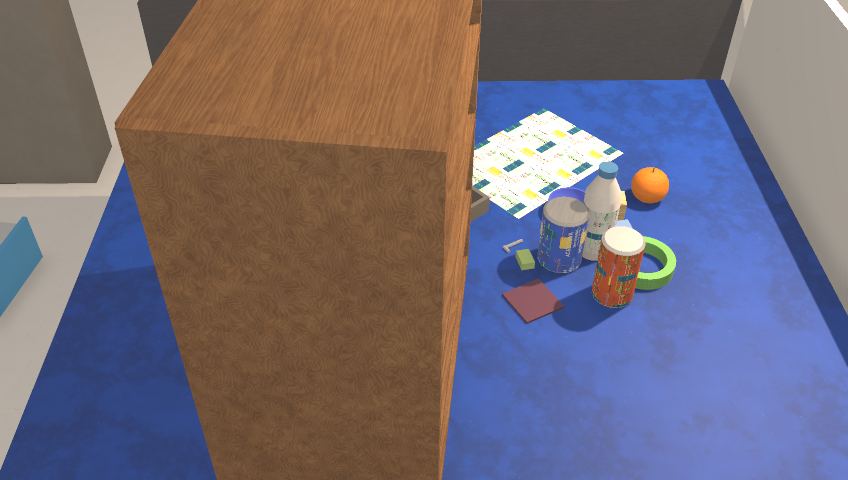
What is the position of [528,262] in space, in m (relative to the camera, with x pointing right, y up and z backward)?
(0.173, -0.037, -1.411)

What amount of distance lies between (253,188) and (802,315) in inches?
38.51

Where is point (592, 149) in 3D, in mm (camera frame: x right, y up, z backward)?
(331, 178, -1670)

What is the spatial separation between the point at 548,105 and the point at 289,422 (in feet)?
3.43

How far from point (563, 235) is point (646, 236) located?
0.689ft

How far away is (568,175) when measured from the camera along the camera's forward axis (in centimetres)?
160.8

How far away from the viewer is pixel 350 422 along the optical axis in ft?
3.10

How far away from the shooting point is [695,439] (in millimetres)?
1171

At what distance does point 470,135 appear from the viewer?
3.897 feet

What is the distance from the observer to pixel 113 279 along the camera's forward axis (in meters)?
1.40

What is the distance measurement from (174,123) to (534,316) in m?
0.76

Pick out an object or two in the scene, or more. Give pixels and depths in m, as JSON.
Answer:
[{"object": "bottle", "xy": [601, 207], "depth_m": 1.358}, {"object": "can", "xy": [563, 234], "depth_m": 1.351}]

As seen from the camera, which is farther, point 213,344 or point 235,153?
point 213,344

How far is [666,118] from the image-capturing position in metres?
1.75

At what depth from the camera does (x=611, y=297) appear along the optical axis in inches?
52.57

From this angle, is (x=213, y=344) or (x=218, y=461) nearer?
(x=213, y=344)

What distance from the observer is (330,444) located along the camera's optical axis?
0.98m

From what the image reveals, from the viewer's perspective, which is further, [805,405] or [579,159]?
[579,159]
